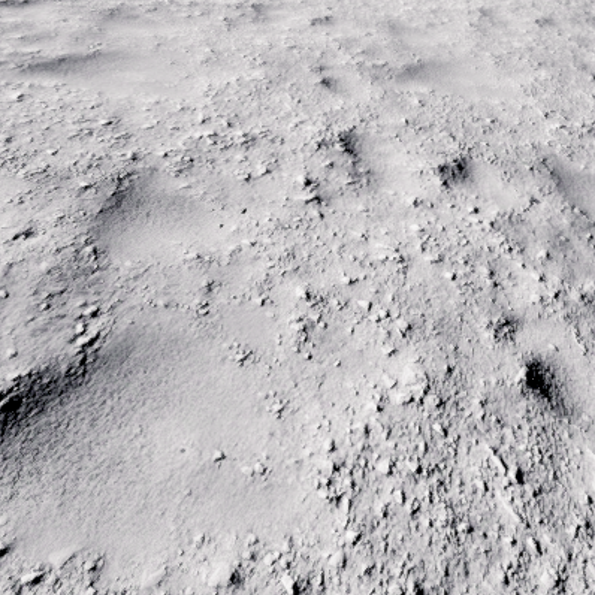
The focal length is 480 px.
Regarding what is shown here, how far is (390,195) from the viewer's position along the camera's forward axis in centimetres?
406

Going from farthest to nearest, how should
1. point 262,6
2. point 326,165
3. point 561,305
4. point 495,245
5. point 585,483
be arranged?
point 262,6 > point 326,165 > point 495,245 > point 561,305 > point 585,483

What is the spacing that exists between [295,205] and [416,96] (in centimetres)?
283

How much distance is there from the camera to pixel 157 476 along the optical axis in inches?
89.1

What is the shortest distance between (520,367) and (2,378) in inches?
113

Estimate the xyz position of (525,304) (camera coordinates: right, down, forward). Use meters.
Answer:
(1.63, 0.04, 3.32)

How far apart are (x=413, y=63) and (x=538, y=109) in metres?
1.78

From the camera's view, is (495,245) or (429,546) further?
(495,245)

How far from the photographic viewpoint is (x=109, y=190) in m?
3.62

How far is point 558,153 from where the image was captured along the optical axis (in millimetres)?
5006

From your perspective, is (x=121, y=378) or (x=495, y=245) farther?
(x=495, y=245)

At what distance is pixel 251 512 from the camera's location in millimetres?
2217

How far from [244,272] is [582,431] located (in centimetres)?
225

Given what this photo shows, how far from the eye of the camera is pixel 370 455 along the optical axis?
96.8 inches

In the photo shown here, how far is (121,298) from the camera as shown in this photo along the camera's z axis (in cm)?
294

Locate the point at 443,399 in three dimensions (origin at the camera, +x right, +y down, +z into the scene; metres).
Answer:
(0.84, 0.58, 2.72)

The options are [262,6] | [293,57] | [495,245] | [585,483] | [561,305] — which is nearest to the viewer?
[585,483]

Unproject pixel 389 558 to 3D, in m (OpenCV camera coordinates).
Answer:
(0.41, 1.14, 2.15)

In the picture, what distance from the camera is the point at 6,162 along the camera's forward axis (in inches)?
144

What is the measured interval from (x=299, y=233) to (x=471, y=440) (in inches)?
72.9

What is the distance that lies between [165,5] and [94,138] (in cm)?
418

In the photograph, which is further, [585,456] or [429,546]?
[585,456]

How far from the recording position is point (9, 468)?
2.20 metres
